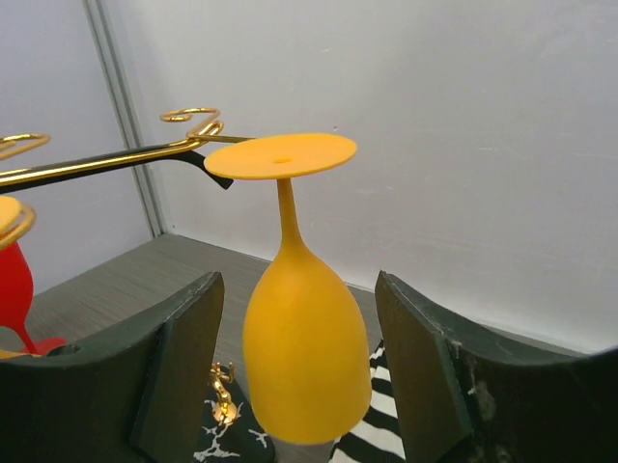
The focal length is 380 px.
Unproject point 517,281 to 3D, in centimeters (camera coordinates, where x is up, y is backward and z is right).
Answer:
(-5.5, -46.1, 26.1)

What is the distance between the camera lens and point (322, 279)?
21.0cm

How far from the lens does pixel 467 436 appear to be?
70 mm

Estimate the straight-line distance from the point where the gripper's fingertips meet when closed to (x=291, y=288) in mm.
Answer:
57

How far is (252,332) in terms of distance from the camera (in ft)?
0.715

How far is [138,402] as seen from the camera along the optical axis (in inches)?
3.01

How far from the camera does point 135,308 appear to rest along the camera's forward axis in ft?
1.924

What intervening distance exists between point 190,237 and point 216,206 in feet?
0.459

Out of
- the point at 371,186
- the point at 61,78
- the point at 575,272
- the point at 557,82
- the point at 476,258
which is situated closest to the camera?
the point at 557,82

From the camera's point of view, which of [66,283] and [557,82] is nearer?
[557,82]

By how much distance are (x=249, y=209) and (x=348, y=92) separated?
28.9 cm

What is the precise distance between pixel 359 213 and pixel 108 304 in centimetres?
42.3

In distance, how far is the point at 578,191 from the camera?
388 mm

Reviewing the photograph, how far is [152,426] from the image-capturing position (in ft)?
0.272

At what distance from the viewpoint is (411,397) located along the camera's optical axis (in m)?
0.105

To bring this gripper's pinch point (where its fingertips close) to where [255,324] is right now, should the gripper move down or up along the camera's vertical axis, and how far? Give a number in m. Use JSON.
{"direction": "down", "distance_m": 0.033}

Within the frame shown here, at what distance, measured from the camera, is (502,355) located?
6.8cm

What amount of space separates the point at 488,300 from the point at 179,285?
47.4 cm

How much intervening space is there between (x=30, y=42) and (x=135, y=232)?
398 millimetres

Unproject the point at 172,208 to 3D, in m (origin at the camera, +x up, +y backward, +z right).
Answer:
(0.060, -0.842, -0.292)

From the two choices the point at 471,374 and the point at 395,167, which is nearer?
the point at 471,374

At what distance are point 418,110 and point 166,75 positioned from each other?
468 mm

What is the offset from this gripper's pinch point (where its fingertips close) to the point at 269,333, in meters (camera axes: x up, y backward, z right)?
(-0.035, -0.058, -0.016)

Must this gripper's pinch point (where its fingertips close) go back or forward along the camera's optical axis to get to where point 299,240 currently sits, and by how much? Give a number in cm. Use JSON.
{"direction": "forward", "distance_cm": 5.8}

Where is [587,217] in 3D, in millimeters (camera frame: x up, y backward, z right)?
(19, -392, 297)

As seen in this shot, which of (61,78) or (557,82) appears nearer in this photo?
(557,82)

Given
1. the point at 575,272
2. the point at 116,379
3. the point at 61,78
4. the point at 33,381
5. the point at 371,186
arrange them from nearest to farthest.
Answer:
the point at 33,381
the point at 116,379
the point at 575,272
the point at 371,186
the point at 61,78
